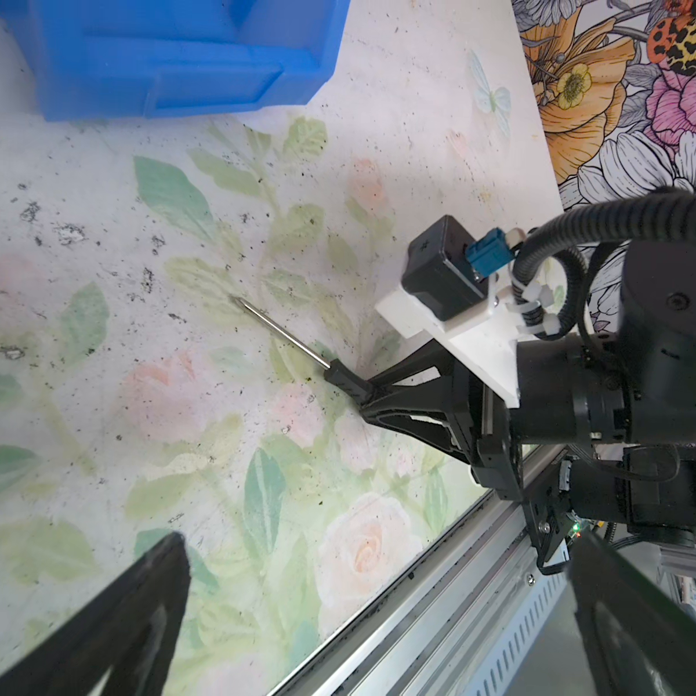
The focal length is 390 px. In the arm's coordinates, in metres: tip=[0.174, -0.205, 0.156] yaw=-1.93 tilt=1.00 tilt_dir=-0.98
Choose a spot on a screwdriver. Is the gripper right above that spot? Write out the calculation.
Screwdriver: pixel (281, 332)
Where the gripper would land: (185, 510)
Error right in the picture ≈ 0.044 m
Error up in the picture ≈ 0.097 m
Picture right, in the arm's axes = (cos(yaw), sin(yaw)) = (cos(-1.93), sin(-1.93)) = (-0.352, -0.936)
Picture up, in the arm's axes = (-sin(yaw), cos(yaw)) = (0.936, -0.352)
Move = error right × picture right + error up × picture up = 0.044 × (-0.352, -0.936) + 0.097 × (0.936, -0.352) = (0.075, -0.075) m
Target = tip + move = (0.174, -0.205) + (0.075, -0.075) = (0.249, -0.280) m
Distance to move = √(0.075² + (-0.075)²) = 0.106 m
Lined up (within 0.02 m)? 0.106 ≥ 0.02, so no
